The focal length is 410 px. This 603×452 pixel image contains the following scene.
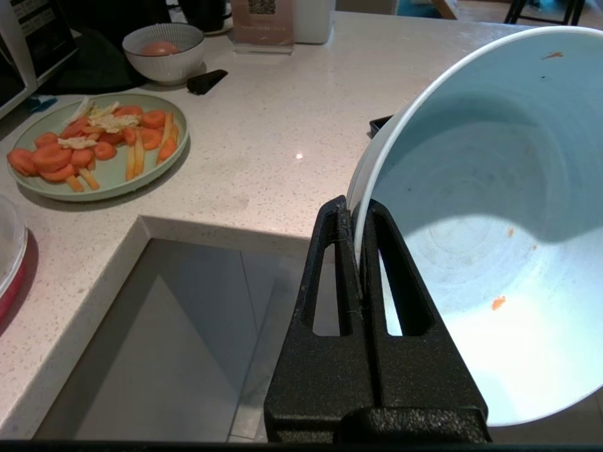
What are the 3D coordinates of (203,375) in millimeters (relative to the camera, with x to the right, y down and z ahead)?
(-174, 265, 726)

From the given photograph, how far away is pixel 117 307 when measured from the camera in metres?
0.43

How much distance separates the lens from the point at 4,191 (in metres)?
0.45

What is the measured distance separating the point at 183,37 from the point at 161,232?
1.096 ft

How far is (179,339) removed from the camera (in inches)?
23.94

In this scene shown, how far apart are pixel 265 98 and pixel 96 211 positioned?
0.27 metres

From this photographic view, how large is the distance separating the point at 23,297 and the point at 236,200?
0.21 m

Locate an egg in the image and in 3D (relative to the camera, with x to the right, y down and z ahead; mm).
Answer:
[162,50], at (-197, -249, 590)

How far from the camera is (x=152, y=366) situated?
1.752ft

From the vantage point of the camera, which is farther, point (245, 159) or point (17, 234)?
point (245, 159)

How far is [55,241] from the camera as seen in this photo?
402mm

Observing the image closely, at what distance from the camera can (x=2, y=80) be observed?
493mm

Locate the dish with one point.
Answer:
[536,231]

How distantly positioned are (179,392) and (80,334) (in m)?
0.32

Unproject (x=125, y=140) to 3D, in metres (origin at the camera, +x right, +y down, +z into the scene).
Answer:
(-0.211, -0.101, 0.497)

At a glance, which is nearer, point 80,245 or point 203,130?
point 80,245

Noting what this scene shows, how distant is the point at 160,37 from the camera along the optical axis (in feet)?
1.99

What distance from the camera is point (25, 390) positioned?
0.30 m

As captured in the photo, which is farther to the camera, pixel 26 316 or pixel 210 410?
pixel 210 410
